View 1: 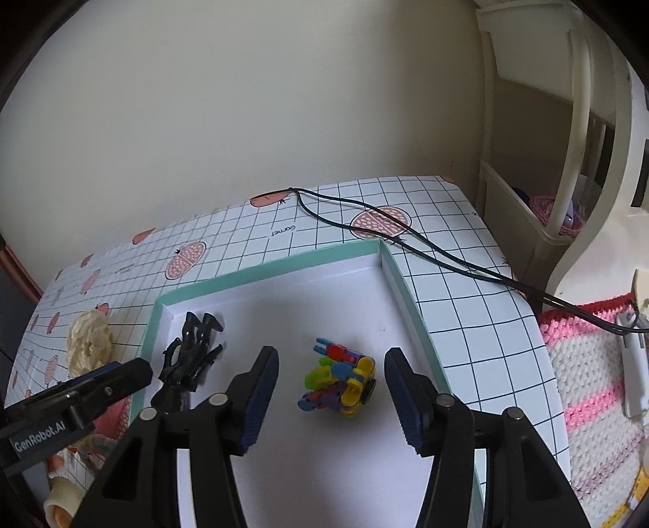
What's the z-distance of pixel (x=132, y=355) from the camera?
around 20.9 cm

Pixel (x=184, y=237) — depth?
around 34.0 cm

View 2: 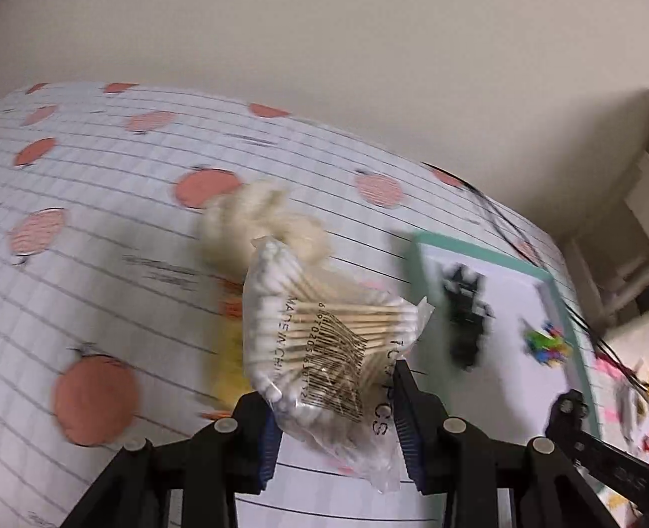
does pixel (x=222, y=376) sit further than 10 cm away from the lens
yes

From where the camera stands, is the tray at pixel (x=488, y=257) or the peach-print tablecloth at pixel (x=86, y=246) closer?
the peach-print tablecloth

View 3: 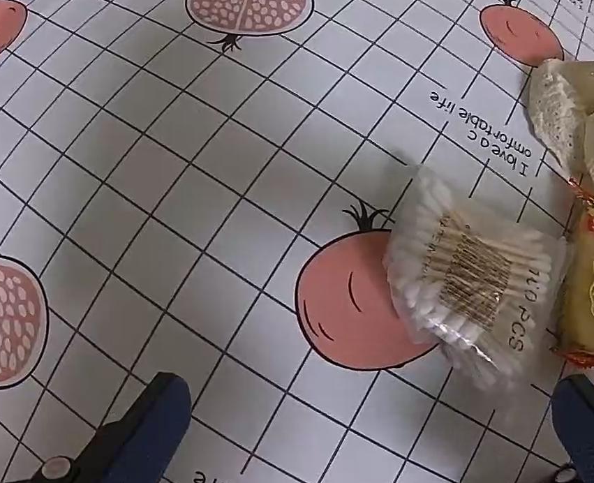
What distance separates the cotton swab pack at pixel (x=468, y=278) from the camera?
around 15.2 cm

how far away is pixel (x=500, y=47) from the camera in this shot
around 23.4 cm

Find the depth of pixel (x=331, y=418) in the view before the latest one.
around 9.6 cm

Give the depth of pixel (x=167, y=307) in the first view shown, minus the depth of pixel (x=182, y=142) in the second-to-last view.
-10.0 cm

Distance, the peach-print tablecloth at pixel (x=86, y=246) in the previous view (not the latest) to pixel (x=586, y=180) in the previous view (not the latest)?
around 76.1 cm

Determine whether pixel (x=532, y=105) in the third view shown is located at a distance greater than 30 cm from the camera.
no

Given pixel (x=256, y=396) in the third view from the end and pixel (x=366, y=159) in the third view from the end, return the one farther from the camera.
pixel (x=366, y=159) in the third view from the end

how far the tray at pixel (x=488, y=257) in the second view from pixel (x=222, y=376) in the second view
around 29.7 cm

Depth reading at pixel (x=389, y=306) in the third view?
around 17.8 cm

